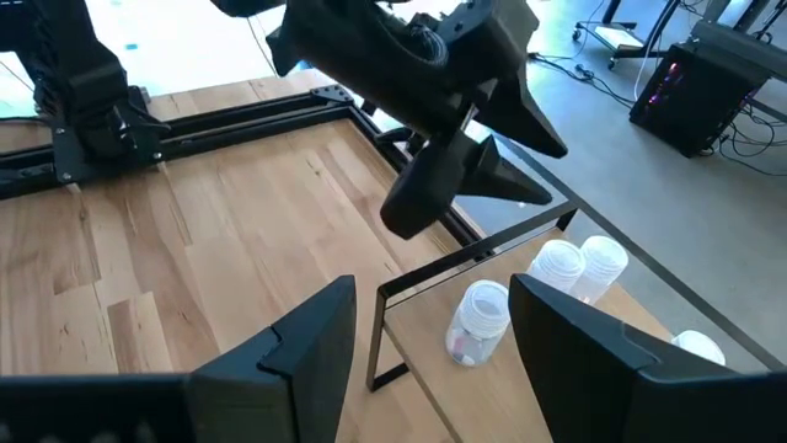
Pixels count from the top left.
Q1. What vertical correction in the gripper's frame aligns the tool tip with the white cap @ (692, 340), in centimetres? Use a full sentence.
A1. For the arm to point straight at the white cap @ (692, 340), its up/down shift in the gripper frame is 9.7cm down.

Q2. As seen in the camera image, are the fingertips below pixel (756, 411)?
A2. No.

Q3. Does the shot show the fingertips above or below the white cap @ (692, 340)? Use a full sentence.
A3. The fingertips appear above the white cap @ (692, 340) in the shot.

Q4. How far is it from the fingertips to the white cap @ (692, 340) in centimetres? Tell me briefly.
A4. Straight-line range from the fingertips to the white cap @ (692, 340): 22.0cm.

